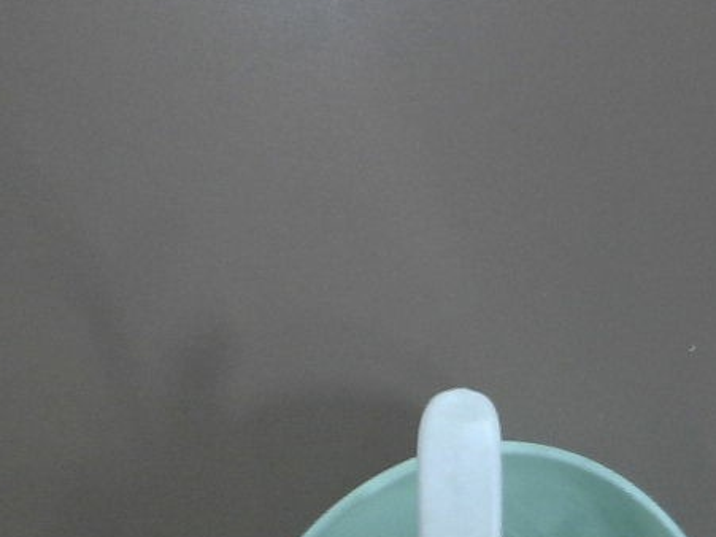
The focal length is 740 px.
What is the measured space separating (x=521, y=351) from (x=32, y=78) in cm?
18.0

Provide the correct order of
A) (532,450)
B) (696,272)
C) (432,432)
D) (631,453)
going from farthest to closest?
(696,272)
(631,453)
(532,450)
(432,432)

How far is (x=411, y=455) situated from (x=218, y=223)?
0.10 meters

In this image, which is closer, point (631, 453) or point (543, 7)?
point (631, 453)

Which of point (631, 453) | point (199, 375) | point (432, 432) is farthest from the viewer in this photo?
point (631, 453)

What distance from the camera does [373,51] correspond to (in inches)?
10.20

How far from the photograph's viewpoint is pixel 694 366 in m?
0.26

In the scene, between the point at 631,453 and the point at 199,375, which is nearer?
the point at 199,375

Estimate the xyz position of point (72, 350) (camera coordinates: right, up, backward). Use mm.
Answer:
(-84, -24, -224)

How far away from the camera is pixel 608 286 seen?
0.26 metres

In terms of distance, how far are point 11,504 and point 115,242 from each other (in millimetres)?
79

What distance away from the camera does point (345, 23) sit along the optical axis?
259mm

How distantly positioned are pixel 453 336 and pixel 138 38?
14.1 cm

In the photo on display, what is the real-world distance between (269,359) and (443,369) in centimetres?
5.7

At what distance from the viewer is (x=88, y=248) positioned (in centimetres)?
22.9

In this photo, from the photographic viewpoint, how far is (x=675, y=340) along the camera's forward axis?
0.26 meters

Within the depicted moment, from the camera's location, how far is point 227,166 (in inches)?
9.53

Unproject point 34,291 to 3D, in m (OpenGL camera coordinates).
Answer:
(-0.095, -0.007, -0.225)

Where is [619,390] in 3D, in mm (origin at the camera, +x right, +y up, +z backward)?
(92, -43, -255)

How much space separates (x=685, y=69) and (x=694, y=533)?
0.18 metres

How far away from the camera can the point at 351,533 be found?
20.2 cm

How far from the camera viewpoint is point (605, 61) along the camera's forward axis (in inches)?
11.03

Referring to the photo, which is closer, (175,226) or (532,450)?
(532,450)
